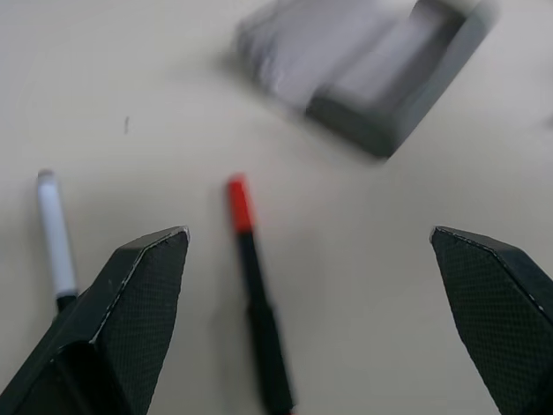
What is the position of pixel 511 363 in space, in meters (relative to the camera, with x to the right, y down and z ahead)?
(0.046, 0.031, 0.067)

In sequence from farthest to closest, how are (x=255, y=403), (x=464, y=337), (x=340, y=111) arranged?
(x=340, y=111), (x=255, y=403), (x=464, y=337)

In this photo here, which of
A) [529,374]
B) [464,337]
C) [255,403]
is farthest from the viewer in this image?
[255,403]

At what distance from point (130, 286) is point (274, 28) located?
0.635ft

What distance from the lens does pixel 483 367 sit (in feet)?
0.250

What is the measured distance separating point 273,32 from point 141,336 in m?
0.198

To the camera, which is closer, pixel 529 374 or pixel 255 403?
pixel 529 374

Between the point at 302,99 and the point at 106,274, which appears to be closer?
the point at 106,274

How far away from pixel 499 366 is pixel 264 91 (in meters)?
0.198

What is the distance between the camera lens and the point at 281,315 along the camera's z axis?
151mm

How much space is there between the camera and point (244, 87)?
22.6 cm

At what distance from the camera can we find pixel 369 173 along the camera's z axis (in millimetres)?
199

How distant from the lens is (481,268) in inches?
3.03

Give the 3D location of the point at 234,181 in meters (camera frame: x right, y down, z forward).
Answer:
(-0.023, -0.014, 0.184)

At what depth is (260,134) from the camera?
208 mm

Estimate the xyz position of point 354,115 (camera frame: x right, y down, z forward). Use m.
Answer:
(0.043, -0.052, 0.194)

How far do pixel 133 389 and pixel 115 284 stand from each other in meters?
0.020

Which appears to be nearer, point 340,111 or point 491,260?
point 491,260

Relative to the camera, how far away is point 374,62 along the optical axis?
0.813 feet

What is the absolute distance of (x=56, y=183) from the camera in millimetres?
177

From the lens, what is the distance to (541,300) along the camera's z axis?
6.1 cm

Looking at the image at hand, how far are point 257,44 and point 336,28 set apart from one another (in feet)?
0.290
